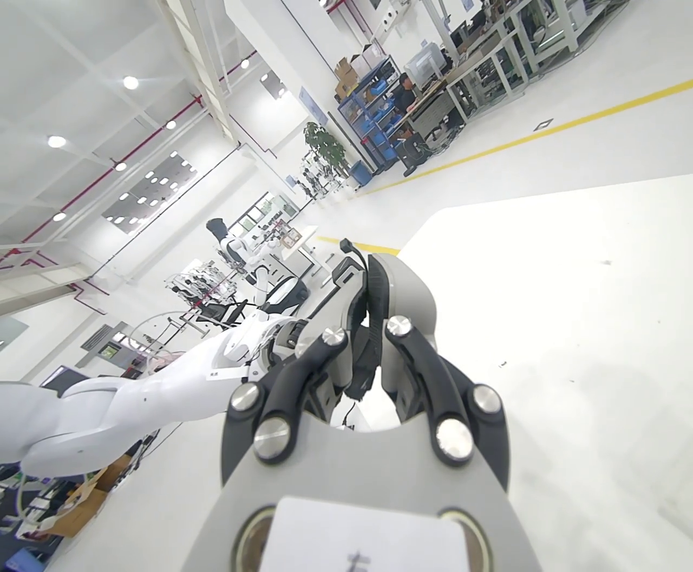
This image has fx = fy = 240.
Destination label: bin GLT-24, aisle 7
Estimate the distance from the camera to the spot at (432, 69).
11.6 feet
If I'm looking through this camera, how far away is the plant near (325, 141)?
16.1 feet
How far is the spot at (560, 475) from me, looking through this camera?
0.8 feet
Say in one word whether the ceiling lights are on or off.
On
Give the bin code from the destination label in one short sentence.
The bin code is GLT-24.
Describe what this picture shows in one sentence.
A tilted view from a robot's gripper shows a dark object between its jaws beside a white tabletop, with a white robot arm and a bright workshop in the background.
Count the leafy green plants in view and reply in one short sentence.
There is one leafy green plant.
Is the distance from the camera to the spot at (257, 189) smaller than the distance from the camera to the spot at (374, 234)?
No
